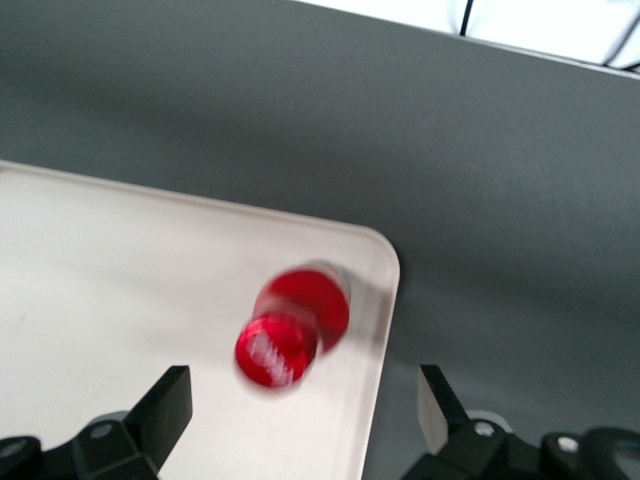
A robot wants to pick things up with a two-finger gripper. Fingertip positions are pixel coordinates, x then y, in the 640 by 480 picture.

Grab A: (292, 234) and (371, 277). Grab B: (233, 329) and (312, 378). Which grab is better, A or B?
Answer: B

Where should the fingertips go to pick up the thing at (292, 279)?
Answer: [[244, 294], [339, 348]]

